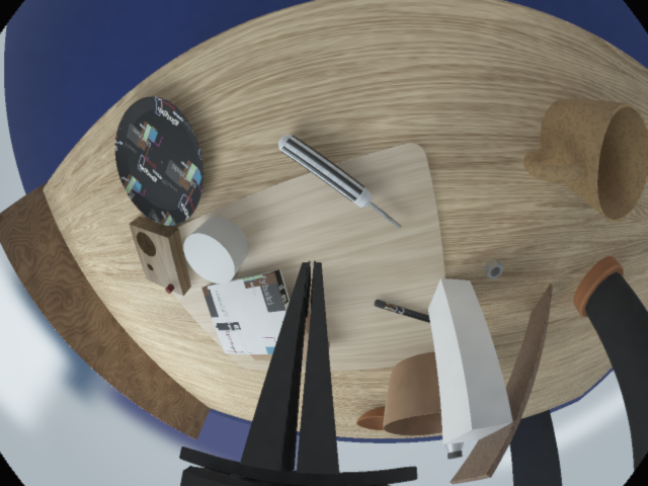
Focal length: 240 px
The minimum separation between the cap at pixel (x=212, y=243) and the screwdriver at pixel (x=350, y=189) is 8.5 cm.
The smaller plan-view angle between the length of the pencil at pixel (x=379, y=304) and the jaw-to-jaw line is 17°.
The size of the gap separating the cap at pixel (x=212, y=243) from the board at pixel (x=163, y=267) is 3.1 cm.
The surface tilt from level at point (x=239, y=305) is 27°.
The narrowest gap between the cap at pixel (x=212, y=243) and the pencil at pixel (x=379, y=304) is 13.3 cm.
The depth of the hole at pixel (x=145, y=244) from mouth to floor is 1.4 cm.
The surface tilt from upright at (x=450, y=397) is 0°.
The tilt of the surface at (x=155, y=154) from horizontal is 0°.
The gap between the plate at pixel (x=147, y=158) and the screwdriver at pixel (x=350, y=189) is 6.8 cm.
